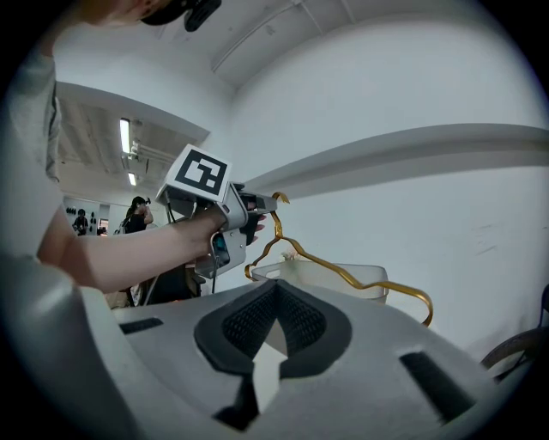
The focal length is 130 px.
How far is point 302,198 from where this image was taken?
771 millimetres

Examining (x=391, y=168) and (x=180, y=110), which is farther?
(x=180, y=110)

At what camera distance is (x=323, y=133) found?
550 mm

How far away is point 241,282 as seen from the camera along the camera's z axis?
103.4 centimetres

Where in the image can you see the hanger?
(401, 287)

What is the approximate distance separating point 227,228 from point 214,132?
4.682ft

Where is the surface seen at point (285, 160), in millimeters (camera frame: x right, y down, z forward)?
(53, -313, 682)

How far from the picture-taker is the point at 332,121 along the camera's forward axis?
0.525 meters

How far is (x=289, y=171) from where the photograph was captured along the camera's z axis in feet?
2.460

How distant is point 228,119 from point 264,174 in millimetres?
1174

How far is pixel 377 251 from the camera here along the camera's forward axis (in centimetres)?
48.7

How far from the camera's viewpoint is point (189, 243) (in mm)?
145

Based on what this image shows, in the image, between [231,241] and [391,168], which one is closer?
[231,241]

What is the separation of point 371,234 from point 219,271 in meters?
0.630

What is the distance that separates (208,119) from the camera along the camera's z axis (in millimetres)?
1100

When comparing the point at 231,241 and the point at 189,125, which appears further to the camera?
the point at 189,125

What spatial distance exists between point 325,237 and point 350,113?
63.5 cm

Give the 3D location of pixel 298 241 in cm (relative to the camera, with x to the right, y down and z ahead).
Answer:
(13.8, 14.3, 75.1)

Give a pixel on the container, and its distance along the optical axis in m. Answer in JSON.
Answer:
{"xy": [300, 272], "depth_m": 0.543}
